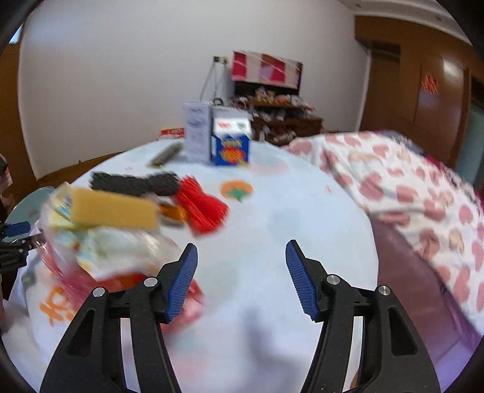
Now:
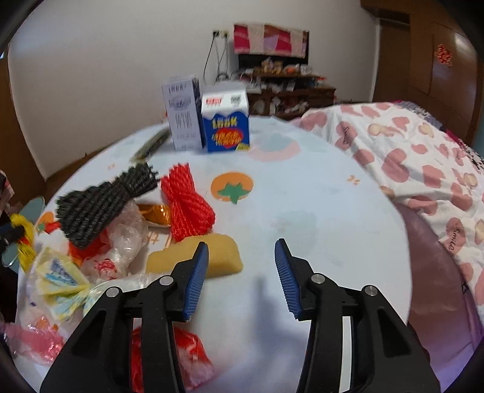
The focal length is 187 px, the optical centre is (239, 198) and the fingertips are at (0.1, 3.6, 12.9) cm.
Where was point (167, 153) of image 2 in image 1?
[180, 164]
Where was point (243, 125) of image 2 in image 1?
[245, 146]
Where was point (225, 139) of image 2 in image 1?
[230, 156]
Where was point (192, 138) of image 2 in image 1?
[202, 153]
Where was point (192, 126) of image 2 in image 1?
[204, 143]
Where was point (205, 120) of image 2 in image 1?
[217, 139]
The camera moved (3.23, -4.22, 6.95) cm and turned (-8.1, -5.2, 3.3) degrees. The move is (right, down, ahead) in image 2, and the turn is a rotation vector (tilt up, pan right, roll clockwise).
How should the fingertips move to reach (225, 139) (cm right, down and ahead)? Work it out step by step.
In image 1: (230, 156)
Lens distortion: small
Without the rotation = (230, 156) rotated by (8.1, 5.2, -3.3) degrees = (244, 127)
Shift in x = 244 - 225 = 19 px
Pixels from centre = 244 - 239 = 5 px
Depth = (focal length * move right - pixels from centre * move ahead) / shift = (187 * 3.23 - 5 * 6.95) / 19 = (604.01 - 34.75) / 19 = 569.26 / 19 = 30.0 cm
Right of the camera: about -2.3 cm
Down from the camera: about -9.7 cm
From the fingertips = (right, down, depth) - fingertips = (-2.3, -9.7, 30.0) - (0.1, 3.6, 12.9) = (-2.4, -13.3, 17.1) cm
Is that point where the fingertips would close? no
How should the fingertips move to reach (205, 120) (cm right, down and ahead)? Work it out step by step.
In image 1: (217, 139)
Lens distortion: too large to triangulate
Depth by eye: about 26.8 cm
Right of the camera: about -5.3 cm
Down from the camera: about -12.0 cm
From the fingertips = (right, down, depth) - fingertips = (-5.3, -12.0, 26.8) - (0.1, 3.6, 12.9) = (-5.4, -15.6, 13.9) cm
Is that point where the fingertips would close? no
